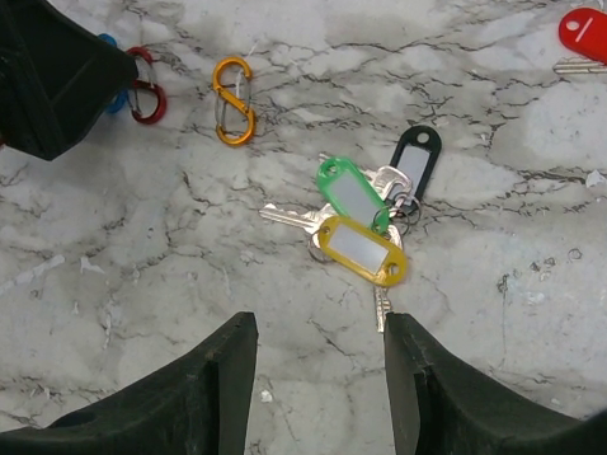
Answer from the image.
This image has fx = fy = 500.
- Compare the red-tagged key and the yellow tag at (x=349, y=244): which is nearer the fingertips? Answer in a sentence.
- The yellow tag is the closer one.
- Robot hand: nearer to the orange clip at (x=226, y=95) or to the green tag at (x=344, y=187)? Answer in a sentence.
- That would be the green tag.
